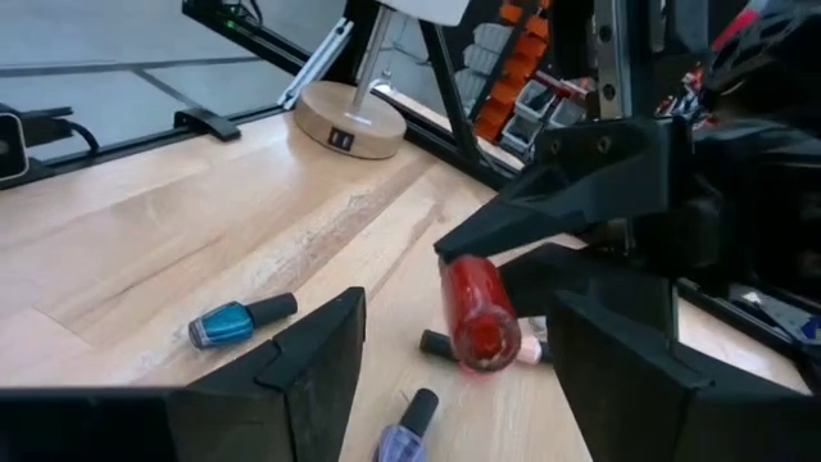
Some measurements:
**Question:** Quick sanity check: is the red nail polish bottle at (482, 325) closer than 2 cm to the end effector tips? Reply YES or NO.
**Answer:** YES

